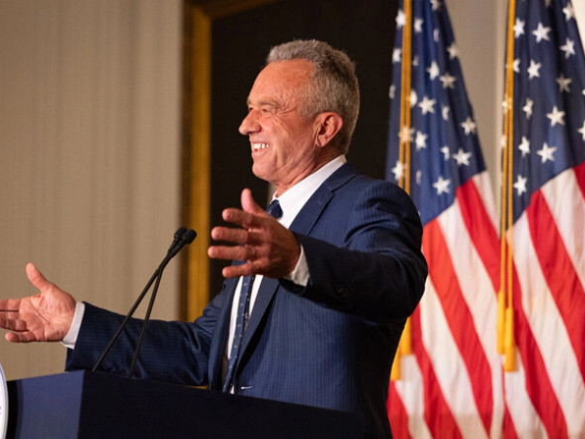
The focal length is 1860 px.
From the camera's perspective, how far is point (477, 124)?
870cm

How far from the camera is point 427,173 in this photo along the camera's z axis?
8600 mm

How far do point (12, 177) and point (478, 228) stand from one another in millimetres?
4313

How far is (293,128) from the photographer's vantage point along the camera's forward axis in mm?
5426

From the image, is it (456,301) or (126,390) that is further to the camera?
(456,301)

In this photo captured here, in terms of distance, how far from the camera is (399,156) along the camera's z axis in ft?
28.4

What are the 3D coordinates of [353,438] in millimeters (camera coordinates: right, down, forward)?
(127, 454, 3863)

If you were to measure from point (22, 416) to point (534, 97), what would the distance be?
489 cm

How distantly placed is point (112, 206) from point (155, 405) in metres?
7.97

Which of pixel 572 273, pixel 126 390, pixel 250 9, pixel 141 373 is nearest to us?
pixel 126 390

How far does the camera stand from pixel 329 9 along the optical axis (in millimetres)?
9815

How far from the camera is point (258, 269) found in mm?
3431

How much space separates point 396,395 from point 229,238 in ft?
16.8

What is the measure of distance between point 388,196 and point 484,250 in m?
3.67

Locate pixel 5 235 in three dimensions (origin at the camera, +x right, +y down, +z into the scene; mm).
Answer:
(-1798, 98, 11640)

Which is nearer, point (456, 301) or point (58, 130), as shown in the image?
point (456, 301)

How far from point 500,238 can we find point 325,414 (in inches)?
179

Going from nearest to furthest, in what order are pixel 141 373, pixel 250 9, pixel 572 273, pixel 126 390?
pixel 126 390 < pixel 141 373 < pixel 572 273 < pixel 250 9

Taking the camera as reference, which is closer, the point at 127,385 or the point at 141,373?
the point at 127,385

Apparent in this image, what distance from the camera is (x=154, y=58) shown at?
11.2 meters

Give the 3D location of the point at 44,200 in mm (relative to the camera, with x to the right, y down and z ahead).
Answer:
(-1540, -116, 11557)

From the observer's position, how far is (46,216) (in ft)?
37.7

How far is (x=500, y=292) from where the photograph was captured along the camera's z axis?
781 cm
